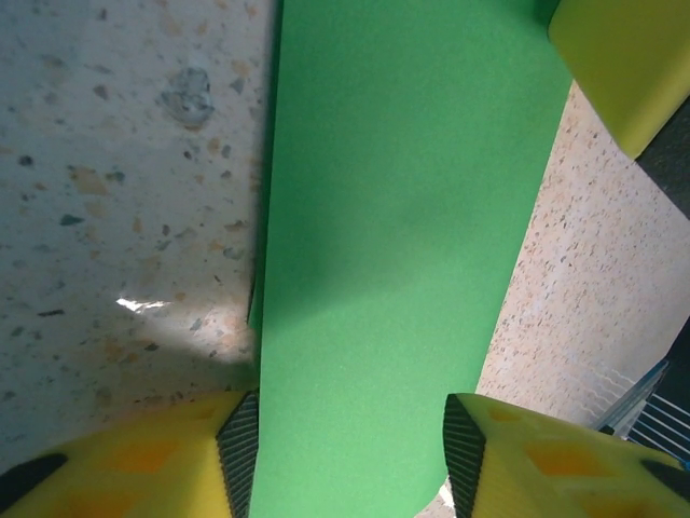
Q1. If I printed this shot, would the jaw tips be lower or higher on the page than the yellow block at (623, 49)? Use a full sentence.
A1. The jaw tips are lower in the shot.

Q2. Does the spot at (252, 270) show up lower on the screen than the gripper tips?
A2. No.

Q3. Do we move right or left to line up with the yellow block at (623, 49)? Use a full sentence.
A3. To center on the yellow block at (623, 49), the arm must translate right.

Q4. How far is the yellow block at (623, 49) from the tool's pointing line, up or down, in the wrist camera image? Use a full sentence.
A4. Relative to where the jaws point in the wrist view, the yellow block at (623, 49) is 7.2 centimeters up.

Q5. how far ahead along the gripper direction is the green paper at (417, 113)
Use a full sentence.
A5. The approach depth from the fingertips to the green paper is about 2.7 centimeters.

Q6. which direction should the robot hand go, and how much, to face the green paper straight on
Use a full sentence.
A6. The lateral and vertical move bringing the gripper in line with the green paper is 1.4 centimeters to the right and 6.0 centimeters up.

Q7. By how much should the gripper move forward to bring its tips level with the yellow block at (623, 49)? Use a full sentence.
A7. Along the tool axis, the yellow block at (623, 49) sits beyond the tool tip by 2.4 centimeters.

